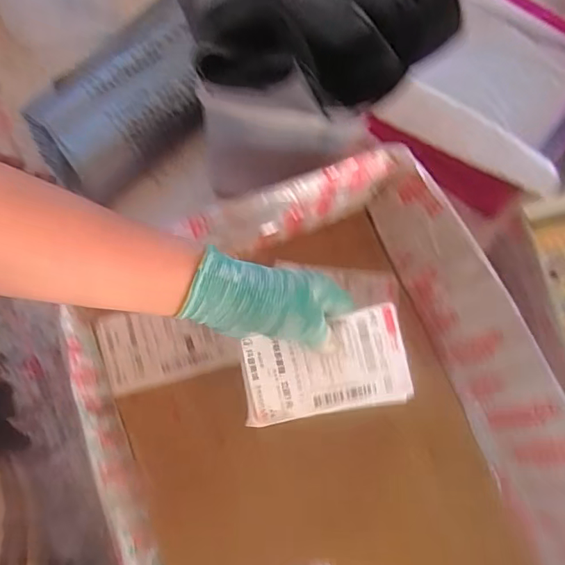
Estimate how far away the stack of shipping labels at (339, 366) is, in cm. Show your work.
Edge pixels: (243, 380), (406, 352)
Actual size ≈ 13.7 cm
Apparent size = sqrt((406 - 243)^2 + (380 - 352)^2) = 165 px
Focal length ≈ 490 px
Distance = focal length * actual size / apparent size = 490 * 13.7 / 165 = 40.7 cm
